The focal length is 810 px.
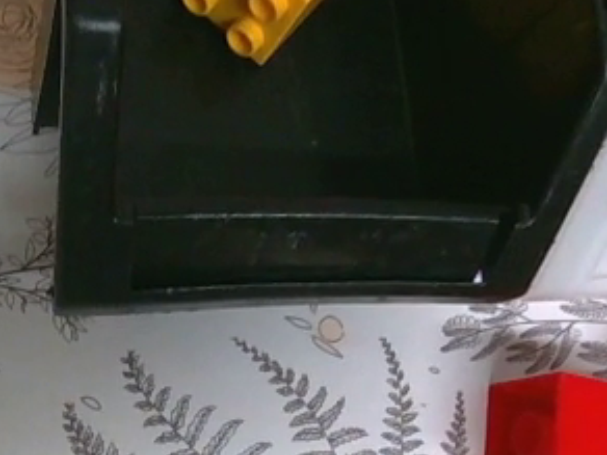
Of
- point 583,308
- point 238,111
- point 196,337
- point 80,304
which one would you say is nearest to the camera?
point 80,304

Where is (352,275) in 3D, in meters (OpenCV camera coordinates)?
(0.011, 0.012, 0.191)

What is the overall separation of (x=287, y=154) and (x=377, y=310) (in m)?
0.050

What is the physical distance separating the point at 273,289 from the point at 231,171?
50 millimetres

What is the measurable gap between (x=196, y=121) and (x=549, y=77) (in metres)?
0.090

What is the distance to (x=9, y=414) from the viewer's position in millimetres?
185

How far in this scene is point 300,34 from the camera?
24.3 cm

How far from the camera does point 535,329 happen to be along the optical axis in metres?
0.249

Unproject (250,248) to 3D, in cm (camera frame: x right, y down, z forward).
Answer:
(-1.2, 0.5, 17.8)

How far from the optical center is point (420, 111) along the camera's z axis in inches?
9.60

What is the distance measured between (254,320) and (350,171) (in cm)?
5.3

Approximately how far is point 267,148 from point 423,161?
4.7 cm

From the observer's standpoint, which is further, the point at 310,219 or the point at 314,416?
the point at 314,416

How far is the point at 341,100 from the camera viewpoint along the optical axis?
0.242 m

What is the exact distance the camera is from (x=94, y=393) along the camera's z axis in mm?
194

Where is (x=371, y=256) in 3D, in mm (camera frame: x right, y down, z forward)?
(16, 7, 191)

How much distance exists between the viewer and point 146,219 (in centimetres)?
16.4

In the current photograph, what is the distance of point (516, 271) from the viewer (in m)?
0.205

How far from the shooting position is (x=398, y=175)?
0.241 metres

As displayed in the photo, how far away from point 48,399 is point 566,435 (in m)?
0.130

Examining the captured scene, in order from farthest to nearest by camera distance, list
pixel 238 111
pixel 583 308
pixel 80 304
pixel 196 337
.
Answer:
pixel 583 308 > pixel 238 111 > pixel 196 337 > pixel 80 304

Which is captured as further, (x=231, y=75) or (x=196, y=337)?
(x=231, y=75)
